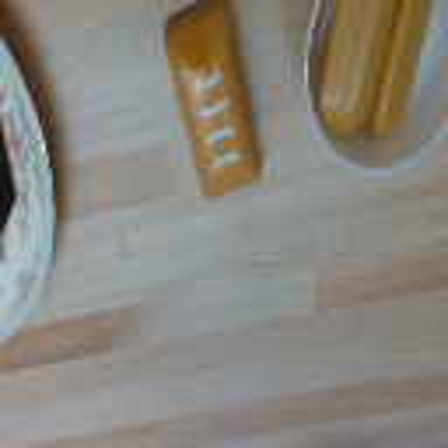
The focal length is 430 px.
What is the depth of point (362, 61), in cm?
29.3
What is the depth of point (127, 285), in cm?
39.1
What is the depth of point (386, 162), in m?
0.303
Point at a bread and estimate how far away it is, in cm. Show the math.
Pixel: (215, 96)
Endpoints: (180, 105), (245, 91)
Size in pixels = √((245 − 180)² + (105 − 91)²) = 66 px
True size ≈ 4.8 cm
Depth = focal length × true size / size in pixels = 430 × 4.8 / 66 = 31.3 cm
